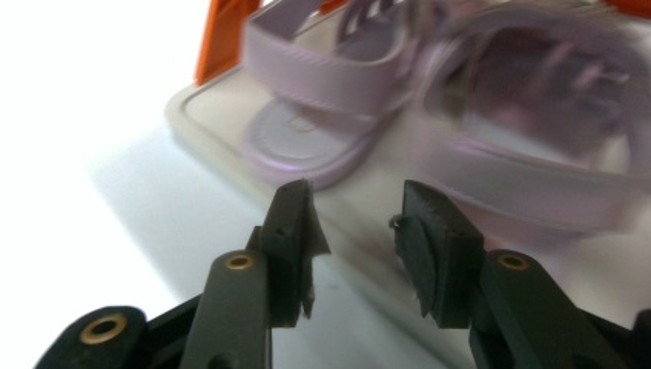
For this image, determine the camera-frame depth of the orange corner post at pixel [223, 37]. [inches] Around 7.5 inches.
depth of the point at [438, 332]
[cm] Around 11.1 centimeters.
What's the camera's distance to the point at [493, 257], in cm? Around 6.9 centimeters.
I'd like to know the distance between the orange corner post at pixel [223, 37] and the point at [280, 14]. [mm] Around 65 millimeters.
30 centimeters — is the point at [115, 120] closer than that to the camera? Yep.
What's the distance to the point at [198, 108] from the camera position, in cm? Around 18.8 centimeters.
